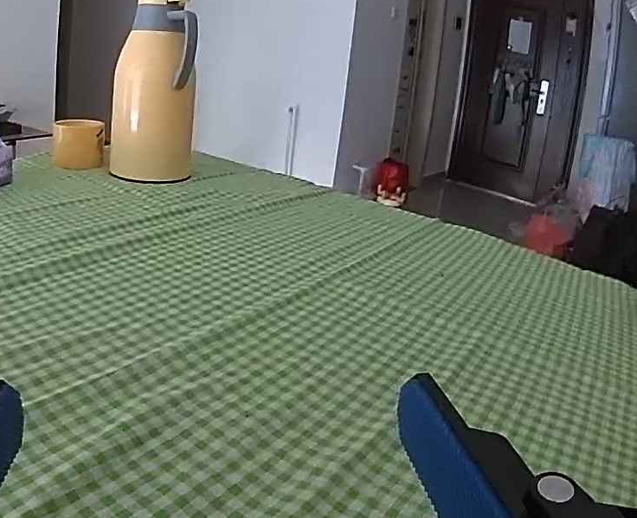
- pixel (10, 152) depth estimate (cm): 68.8
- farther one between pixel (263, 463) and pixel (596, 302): pixel (596, 302)
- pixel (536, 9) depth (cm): 426.6
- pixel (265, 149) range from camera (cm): 336.3
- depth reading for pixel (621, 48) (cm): 256.8
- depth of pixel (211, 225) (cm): 66.1
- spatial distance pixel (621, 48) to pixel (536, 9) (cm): 202.0
